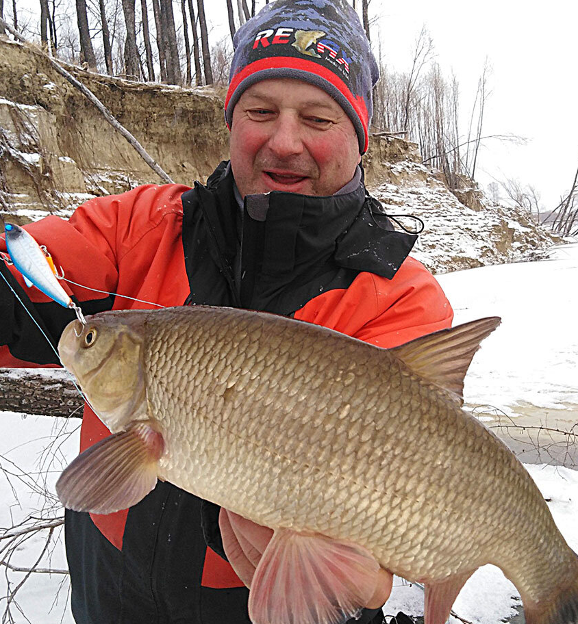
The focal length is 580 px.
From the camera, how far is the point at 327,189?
1817mm

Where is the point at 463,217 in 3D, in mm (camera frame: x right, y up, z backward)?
(6230, 3371, -20654)

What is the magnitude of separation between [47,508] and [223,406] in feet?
9.31

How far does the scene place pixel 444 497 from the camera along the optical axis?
1.17 metres

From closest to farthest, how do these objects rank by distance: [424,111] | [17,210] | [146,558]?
[146,558]
[17,210]
[424,111]

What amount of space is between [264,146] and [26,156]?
26.6 ft

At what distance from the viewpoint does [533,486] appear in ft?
4.21

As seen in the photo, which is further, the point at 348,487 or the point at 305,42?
the point at 305,42

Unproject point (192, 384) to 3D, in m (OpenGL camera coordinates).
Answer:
(-0.20, -0.15, -1.23)

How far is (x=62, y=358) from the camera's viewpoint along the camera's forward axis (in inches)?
52.8

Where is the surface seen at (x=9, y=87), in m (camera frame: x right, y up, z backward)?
(-4.53, 3.64, -9.70)

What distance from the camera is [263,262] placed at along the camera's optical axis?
5.47ft

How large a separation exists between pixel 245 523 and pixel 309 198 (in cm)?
87

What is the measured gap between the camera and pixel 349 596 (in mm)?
1153

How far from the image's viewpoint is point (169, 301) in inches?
67.2

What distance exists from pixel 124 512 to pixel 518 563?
1.01 meters

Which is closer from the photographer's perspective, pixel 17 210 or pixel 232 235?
pixel 232 235

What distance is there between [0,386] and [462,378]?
8.07 ft

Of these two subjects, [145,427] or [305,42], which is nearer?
[145,427]

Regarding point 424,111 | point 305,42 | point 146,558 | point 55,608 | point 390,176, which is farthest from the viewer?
point 424,111

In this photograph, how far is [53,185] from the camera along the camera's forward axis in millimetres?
9055

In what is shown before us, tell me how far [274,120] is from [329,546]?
123 centimetres

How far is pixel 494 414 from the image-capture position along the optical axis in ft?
18.2
